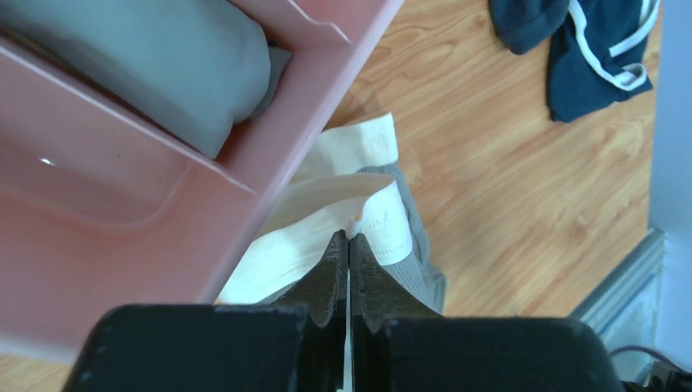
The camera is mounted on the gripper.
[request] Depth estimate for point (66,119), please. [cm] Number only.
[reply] 14.4
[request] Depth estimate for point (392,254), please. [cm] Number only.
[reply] 15.9
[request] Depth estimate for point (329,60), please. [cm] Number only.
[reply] 12.2
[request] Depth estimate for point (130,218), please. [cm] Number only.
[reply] 16.7
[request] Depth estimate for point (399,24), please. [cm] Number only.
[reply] 21.3
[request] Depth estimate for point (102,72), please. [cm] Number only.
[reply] 10.9
